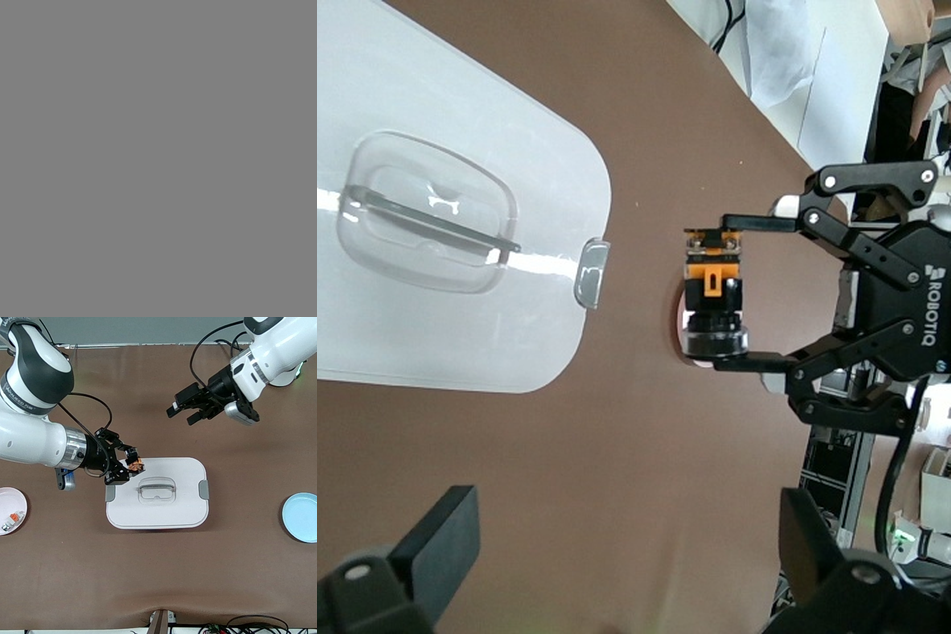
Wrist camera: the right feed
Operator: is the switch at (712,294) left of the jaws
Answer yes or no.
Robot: No
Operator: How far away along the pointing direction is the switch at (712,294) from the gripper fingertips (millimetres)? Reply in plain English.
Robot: The approach depth from the fingertips to the switch at (712,294) is about 81 millimetres.
